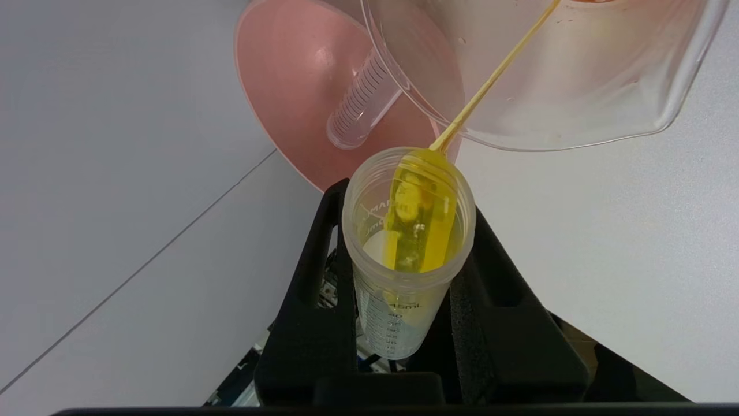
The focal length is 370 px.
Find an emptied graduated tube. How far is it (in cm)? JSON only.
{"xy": [373, 93], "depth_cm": 21.6}
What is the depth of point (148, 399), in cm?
45.3
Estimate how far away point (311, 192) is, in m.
0.561
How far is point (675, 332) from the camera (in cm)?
27.6
